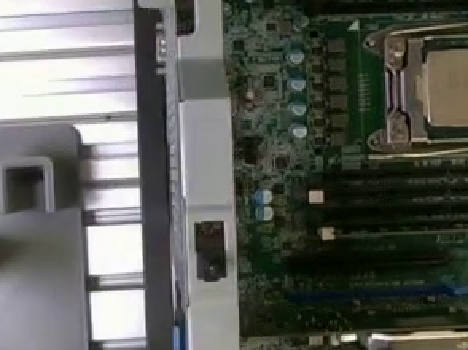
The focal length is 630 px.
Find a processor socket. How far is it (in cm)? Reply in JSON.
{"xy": [456, 86], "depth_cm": 34.9}
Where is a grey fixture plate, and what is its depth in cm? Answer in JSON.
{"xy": [7, 293], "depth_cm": 37.0}
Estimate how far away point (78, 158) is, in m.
0.376
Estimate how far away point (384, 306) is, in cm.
32.8
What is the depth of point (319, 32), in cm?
35.5
